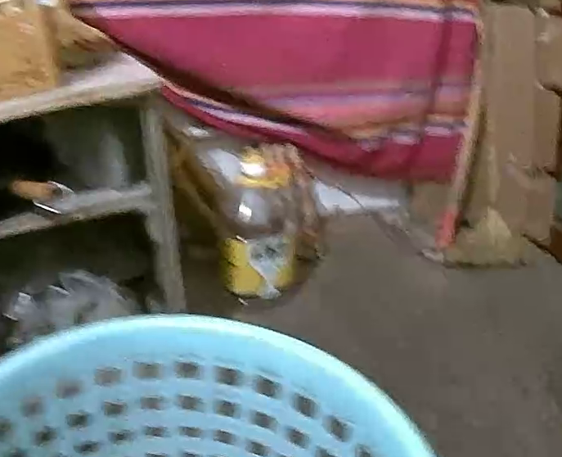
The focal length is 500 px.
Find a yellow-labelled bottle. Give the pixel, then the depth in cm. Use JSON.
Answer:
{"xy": [259, 237], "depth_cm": 105.3}

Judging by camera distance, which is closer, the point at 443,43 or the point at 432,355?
the point at 432,355

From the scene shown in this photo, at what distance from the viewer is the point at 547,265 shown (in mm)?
1401

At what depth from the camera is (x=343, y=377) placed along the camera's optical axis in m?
0.24

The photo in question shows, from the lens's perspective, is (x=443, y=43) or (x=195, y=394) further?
(x=443, y=43)

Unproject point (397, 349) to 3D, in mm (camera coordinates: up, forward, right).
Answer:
(-242, 1040, 257)

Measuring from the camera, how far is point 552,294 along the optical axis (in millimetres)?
1275

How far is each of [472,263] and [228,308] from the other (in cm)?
72.2

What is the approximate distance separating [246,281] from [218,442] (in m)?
0.77

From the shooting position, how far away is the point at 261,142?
1236 mm

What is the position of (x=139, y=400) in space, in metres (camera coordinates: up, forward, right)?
(-0.101, 0.276, -0.082)

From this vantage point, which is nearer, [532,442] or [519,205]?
[532,442]

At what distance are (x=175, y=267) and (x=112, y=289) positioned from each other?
6.48 inches

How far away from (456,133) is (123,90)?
1.07 m

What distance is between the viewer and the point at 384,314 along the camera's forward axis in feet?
3.75

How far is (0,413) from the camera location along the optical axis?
217 millimetres

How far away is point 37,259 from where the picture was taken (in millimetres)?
923

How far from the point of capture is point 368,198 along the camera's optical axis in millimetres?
1527
